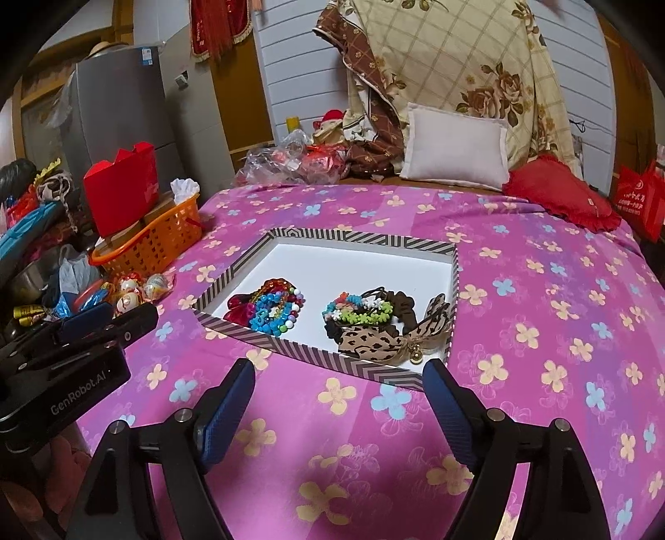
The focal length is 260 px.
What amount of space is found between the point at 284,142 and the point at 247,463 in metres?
1.11

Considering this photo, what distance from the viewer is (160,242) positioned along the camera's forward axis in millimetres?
488

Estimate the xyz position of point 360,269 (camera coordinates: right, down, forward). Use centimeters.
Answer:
(3.9, -3.9, 38.7)

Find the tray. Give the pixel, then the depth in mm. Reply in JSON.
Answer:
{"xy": [366, 242], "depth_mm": 408}

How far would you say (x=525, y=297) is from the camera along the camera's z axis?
29.4cm

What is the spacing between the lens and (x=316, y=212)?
1.946 ft

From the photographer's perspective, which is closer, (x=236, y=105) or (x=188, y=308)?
(x=188, y=308)

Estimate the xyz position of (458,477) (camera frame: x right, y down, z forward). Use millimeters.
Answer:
(104, 153, 157)

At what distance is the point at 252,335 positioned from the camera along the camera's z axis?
281 millimetres

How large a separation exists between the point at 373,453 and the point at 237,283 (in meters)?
0.33

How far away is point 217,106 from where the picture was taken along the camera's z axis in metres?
1.09

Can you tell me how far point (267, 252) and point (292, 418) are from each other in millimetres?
319

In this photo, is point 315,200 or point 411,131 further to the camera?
point 411,131

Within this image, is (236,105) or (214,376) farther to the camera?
(236,105)

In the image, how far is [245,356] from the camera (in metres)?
0.29

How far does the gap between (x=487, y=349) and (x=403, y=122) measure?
0.96 metres

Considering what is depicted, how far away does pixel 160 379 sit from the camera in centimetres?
27.5

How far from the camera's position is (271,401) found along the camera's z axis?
243 mm
